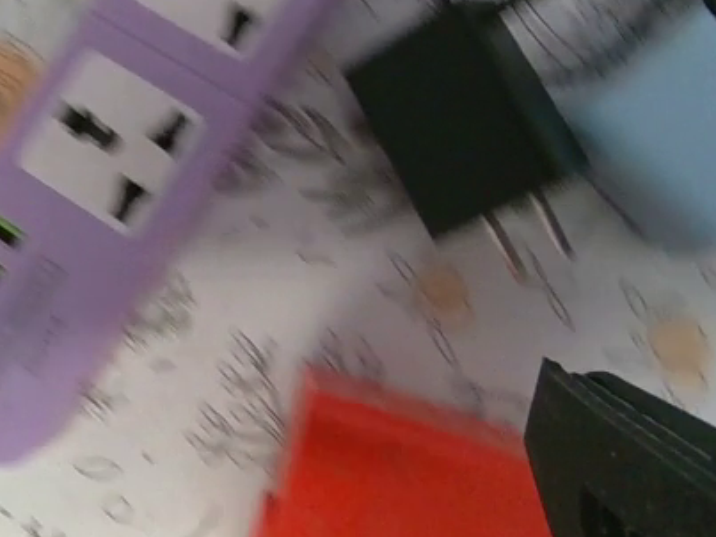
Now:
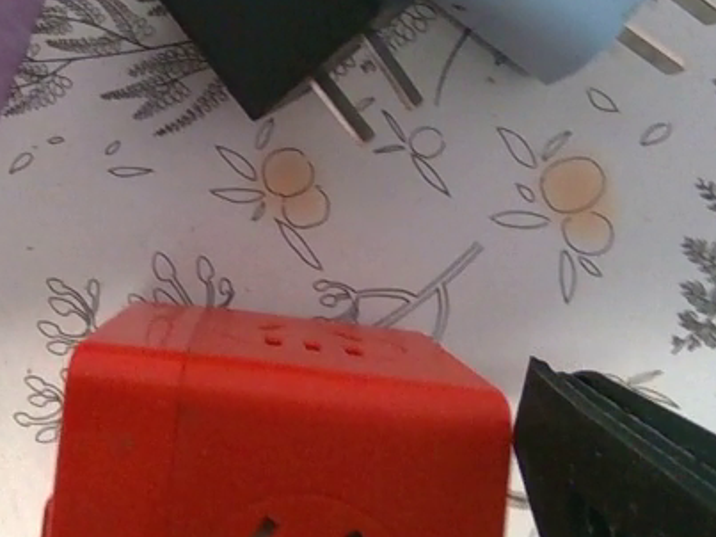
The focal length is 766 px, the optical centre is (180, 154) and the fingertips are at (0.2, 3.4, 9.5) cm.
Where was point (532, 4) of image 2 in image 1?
[674, 198]
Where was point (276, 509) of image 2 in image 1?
out of view
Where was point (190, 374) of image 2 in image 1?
[401, 432]
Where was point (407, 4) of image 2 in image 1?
[570, 172]
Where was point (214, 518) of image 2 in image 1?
out of view
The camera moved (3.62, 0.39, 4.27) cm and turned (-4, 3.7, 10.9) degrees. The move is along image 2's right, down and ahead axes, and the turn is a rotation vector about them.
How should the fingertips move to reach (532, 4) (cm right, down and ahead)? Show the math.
Match in image 1: (674, 198)
Lens distortion: small
With the camera's turn undone = (674, 198) rotated by (4, -3.7, -10.9) degrees = (603, 58)
Shift in x = 603 - 532 = 71 px
Pixels from centre = 603 - 180 = 423 px
Depth = (focal length * move right - pixels from centre * move ahead) / shift = (766 * 3.62 - 423 * 4.27) / 71 = (2772.92 - 1806.21) / 71 = 966.71 / 71 = 13.6 cm
Right of the camera = (x - centre x) * depth / focal length = (532 - 180) * 13.6 / 766 = 6.2 cm
Down from the camera = (y - centre y) * depth / focal length = (4 - 154) * 13.6 / 766 = -2.7 cm
From the fingertips = (right, down, depth) - fingertips = (6.2, -2.7, 13.6) - (0.2, 3.4, 9.5) = (6.0, -6.1, 4.1) cm
Between the fingers? no
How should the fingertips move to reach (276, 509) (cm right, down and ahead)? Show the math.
Match in image 1: out of view, so can't triangulate
Depth by eye: about 9.5 cm
Right of the camera = (x - centre x) * depth / focal length = (276 - 180) * 9.5 / 766 = 1.2 cm
Down from the camera = (y - centre y) * depth / focal length = (509 - 154) * 9.5 / 766 = 4.4 cm
From the fingertips = (right, down, depth) - fingertips = (1.2, 4.4, 9.5) - (0.2, 3.4, 9.5) = (1.0, 1.0, 0.0) cm
Between the fingers? yes
